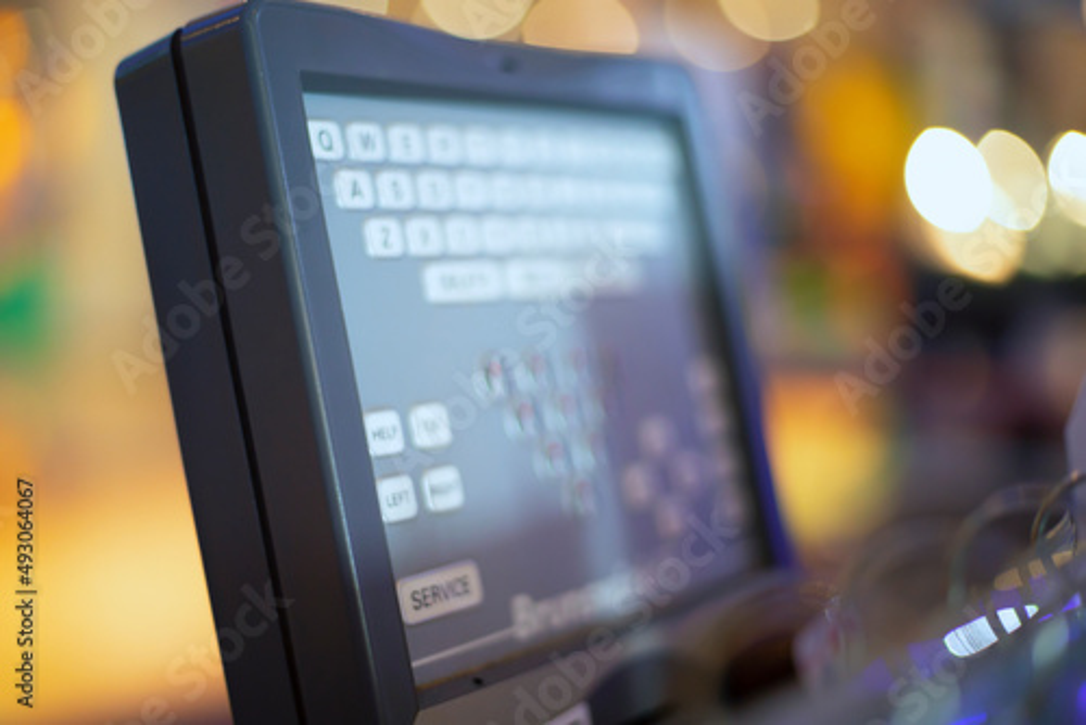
Input: What depth would a depth sensor at the camera report for the digital scoring monitor, in m? Use a full sentence.
Output: The camera sees the digital scoring monitor at a depth of 0.786 m.
Input: am i right that point <722, 565> is further from camera than the rounded rectangular button at <439, 593>
Yes or no?
Output: yes
Input: Let me know the depth of point <192, 307>. I need it in m. Use a full sentence.
Output: In this image, the depth of point <192, 307> is roughly 0.695 m.
Input: Guess how far point <468, 159> is from the lens. I need it in m. Use a full sentence.
Output: The camera sees point <468, 159> at a depth of 0.777 m.
Input: From where this photo was taken, how far away is point <163, 183>, in m? Use a full sentence.
Output: Measured from the camera, point <163, 183> is 0.698 m away.
Input: Estimate how far the digital scoring monitor at <531, 365> lies from the rounded rectangular button at <439, 593> in the physical scene. I need it in m. Use a full sentence.
Output: The Euclidean distance from the rounded rectangular button at <439, 593> to the digital scoring monitor at <531, 365> measures 0.116 m.
